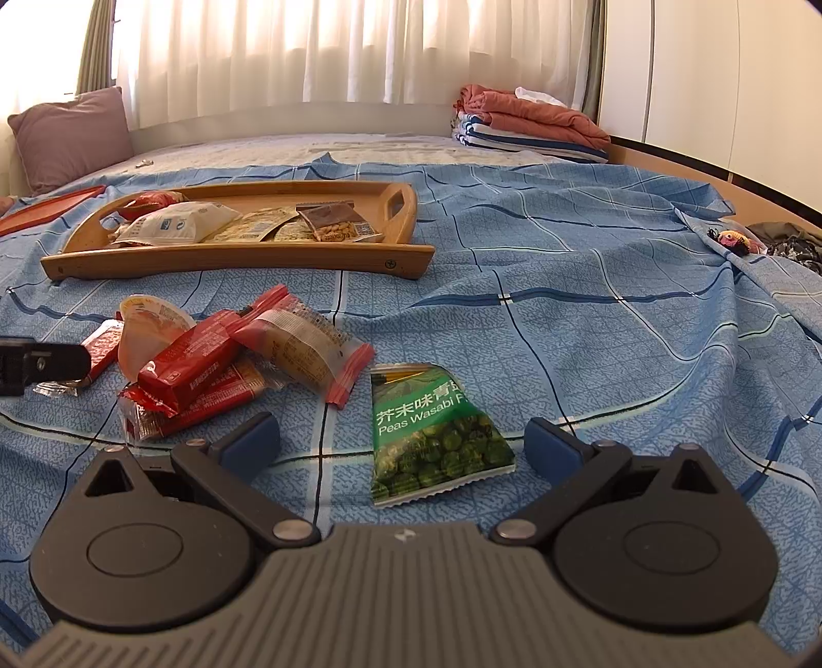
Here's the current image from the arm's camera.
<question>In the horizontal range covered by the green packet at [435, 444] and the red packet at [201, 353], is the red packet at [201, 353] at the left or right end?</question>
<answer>left</answer>
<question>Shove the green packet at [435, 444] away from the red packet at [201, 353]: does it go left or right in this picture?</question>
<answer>right</answer>
